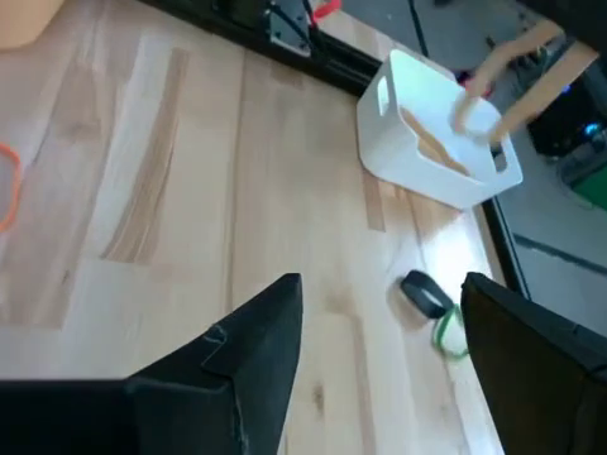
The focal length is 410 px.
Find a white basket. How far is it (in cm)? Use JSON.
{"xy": [409, 86], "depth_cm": 49.6}
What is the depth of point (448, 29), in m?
3.257
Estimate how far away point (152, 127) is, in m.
0.341
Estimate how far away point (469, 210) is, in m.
0.551
